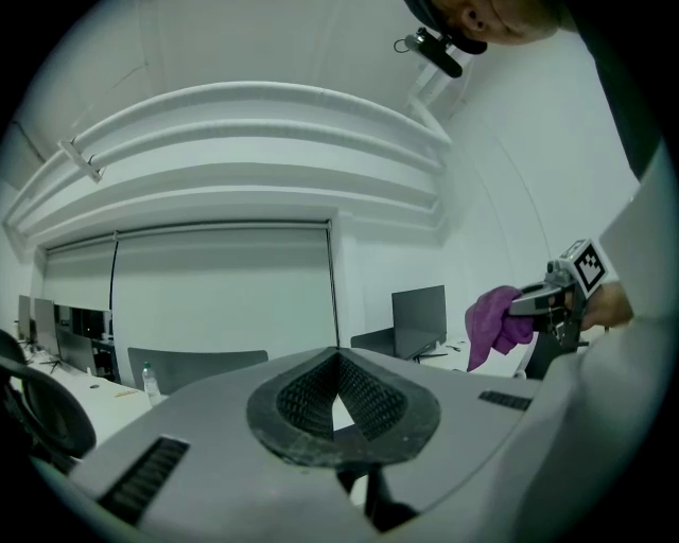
[request] Can you see whether pixel 419,132 or pixel 326,254 is farther from the camera?
[reply] Pixel 326,254.
[request] how far is pixel 326,254 from pixel 479,216 in real life
[reply] 130.6 centimetres.
[request] What depth does the camera see pixel 385,260 at?
[reply] 108.6 centimetres.
